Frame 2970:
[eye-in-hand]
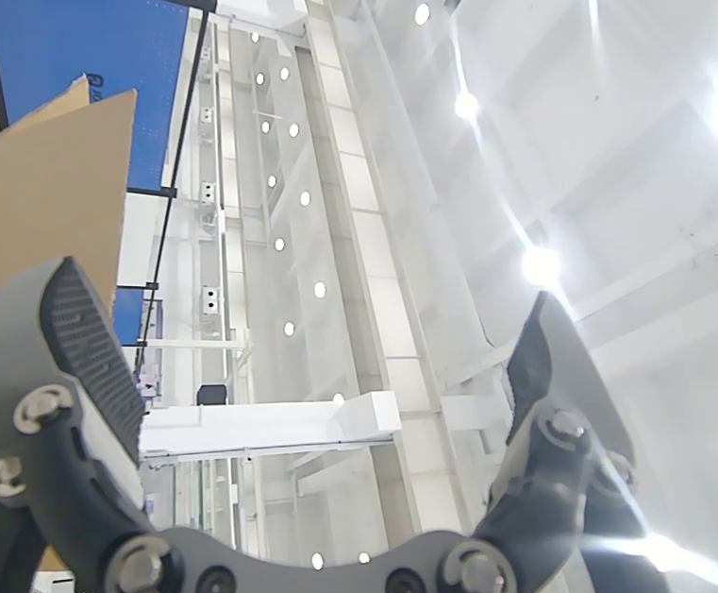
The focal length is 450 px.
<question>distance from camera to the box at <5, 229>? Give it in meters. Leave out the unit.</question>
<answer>0.22</answer>
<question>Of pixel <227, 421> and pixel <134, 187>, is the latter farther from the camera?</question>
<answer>No</answer>
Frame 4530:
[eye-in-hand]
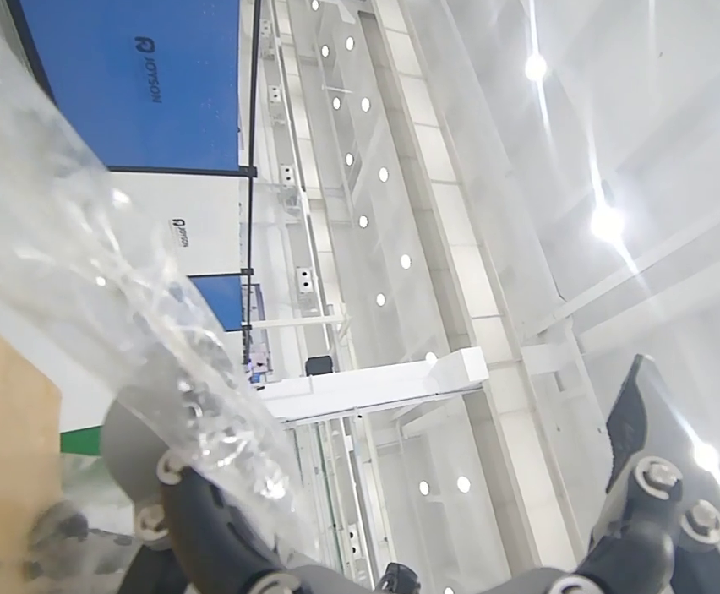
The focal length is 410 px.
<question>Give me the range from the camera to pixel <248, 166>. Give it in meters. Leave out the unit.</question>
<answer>2.99</answer>
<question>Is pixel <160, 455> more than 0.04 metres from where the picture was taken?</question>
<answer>Yes</answer>
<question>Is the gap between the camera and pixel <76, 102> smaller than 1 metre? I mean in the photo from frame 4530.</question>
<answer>No</answer>
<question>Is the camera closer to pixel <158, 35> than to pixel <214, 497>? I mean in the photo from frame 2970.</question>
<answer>Yes</answer>
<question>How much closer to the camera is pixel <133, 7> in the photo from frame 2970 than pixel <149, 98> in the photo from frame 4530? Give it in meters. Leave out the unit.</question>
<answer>0.46</answer>
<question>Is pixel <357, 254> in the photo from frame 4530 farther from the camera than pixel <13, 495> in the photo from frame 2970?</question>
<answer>Yes</answer>
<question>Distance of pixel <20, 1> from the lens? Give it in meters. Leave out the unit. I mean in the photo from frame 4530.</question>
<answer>1.94</answer>
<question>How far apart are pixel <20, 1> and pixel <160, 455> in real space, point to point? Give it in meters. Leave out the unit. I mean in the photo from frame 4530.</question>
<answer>2.68</answer>
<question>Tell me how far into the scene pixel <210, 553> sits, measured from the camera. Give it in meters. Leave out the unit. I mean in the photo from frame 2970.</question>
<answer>0.06</answer>
